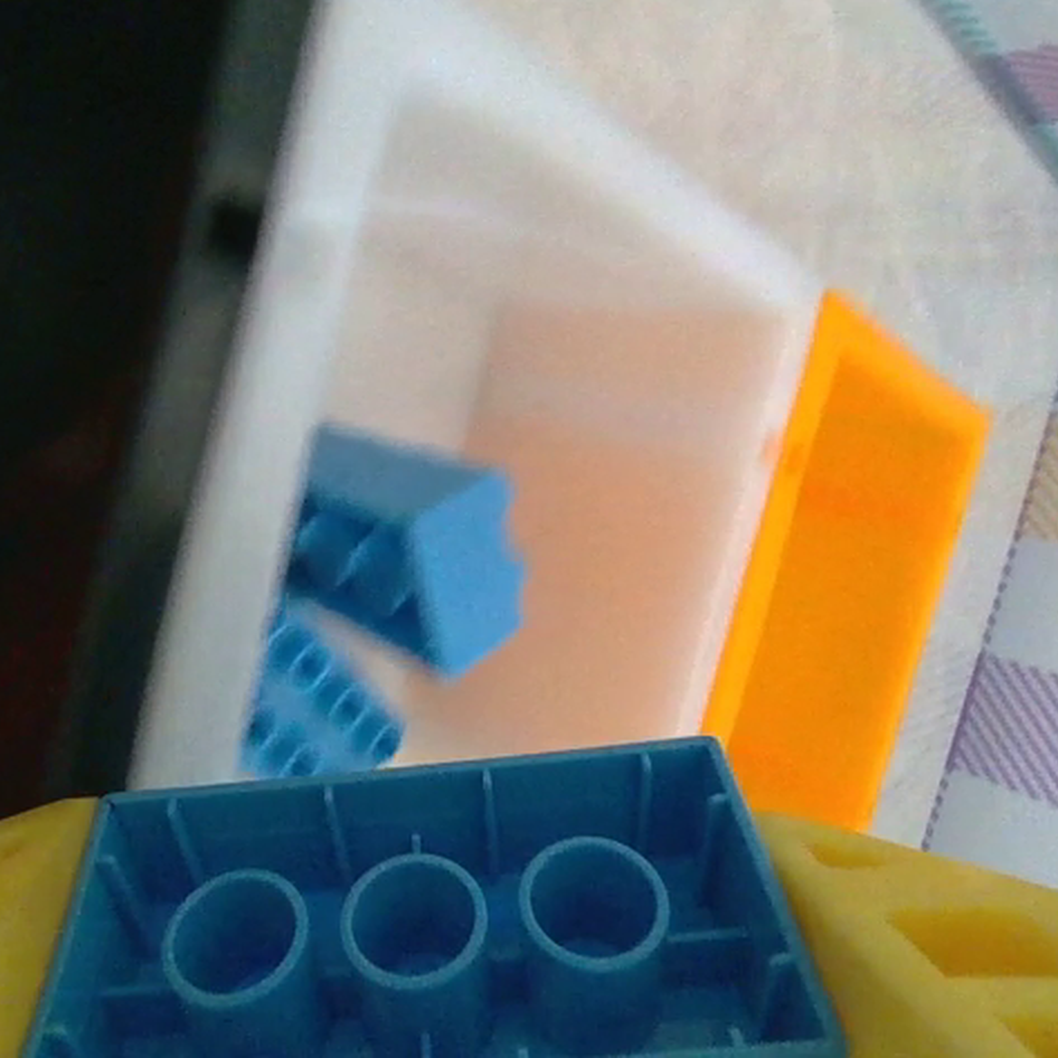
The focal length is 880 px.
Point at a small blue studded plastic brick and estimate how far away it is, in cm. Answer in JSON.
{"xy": [575, 902], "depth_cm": 7.7}
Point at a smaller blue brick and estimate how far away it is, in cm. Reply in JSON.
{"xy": [318, 721], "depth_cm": 18.5}
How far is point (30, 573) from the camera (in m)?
0.107
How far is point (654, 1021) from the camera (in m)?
0.070
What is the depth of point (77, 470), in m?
0.101
